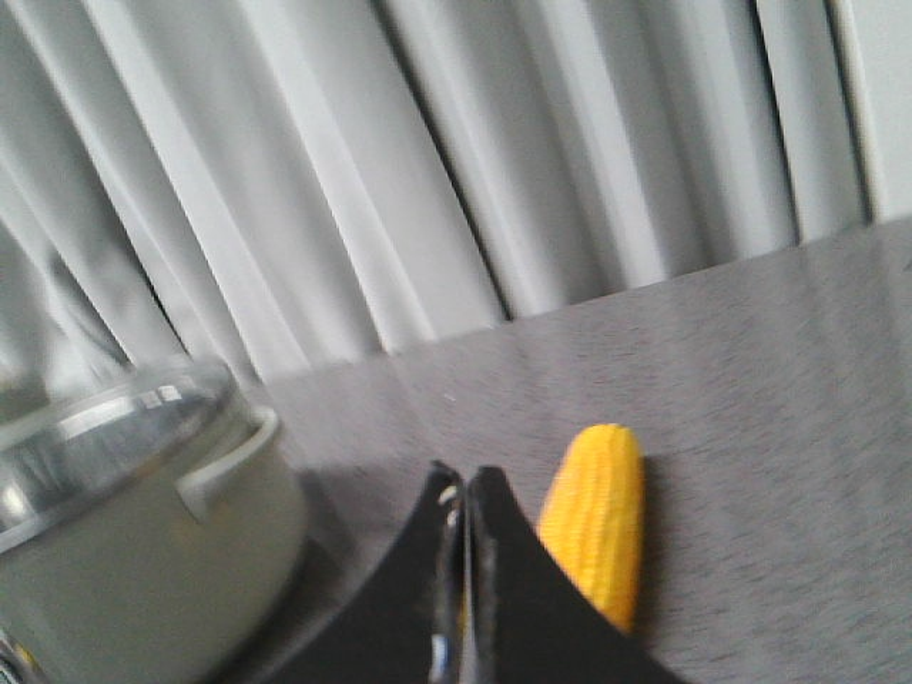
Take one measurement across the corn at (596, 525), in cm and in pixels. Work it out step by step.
Physical span ~ 5.0 cm
Opposite edges: (539, 520), (642, 530)
Span in pixels = sqrt((642 - 539)**2 + (530 - 520)**2) = 103 px
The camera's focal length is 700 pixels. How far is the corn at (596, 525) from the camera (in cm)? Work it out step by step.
Depth = focal length * physical span / span in pixels = 700 * 5.0 / 103 = 34.0 cm
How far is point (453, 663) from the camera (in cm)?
7.1
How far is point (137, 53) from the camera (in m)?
0.700
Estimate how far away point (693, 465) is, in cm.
41.9
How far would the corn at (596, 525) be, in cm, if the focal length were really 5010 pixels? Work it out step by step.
Depth = focal length * physical span / span in pixels = 5010 * 5.0 / 103 = 243.2 cm
